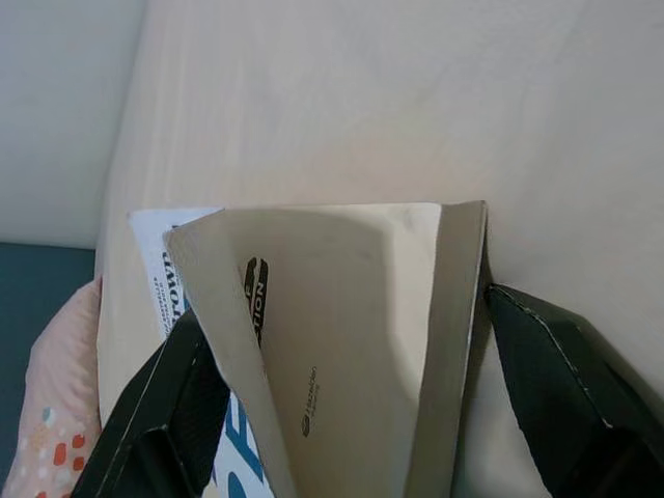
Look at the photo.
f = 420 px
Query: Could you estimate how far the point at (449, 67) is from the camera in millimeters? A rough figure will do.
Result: 113
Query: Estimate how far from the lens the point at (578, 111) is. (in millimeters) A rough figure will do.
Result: 85
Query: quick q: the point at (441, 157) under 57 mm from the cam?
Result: Nope.
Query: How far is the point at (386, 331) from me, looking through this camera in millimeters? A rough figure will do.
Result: 101
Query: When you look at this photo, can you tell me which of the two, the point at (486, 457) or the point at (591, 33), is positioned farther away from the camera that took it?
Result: point at (486, 457)
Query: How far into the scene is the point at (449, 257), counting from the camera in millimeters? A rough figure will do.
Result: 95
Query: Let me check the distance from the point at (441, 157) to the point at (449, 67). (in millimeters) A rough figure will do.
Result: 24
